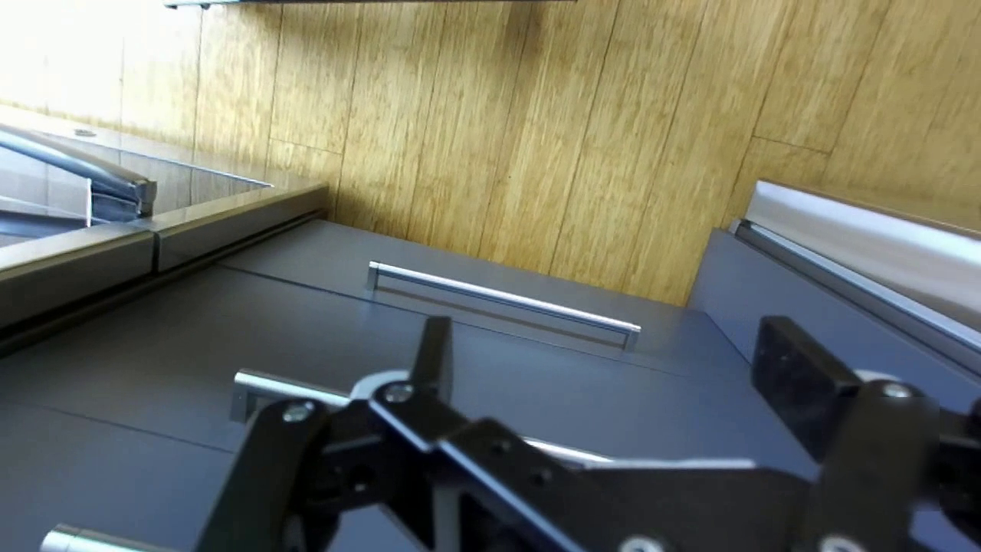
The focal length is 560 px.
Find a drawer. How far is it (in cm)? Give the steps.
Position in the image: (322, 254)
Edge pixels: (266, 241), (732, 354)
Span in pixels = sqrt((732 - 266)^2 + (354 - 241)^2) = 480 px
Actual span: about 67.7 cm
Distance = focal length * actual span / span in pixels = 560 * 67.7 / 480 = 79.0 cm
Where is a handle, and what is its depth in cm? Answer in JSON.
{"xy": [379, 269], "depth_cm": 68.6}
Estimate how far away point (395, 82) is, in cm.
97.4
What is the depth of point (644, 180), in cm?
98.7
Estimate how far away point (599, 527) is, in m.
0.073
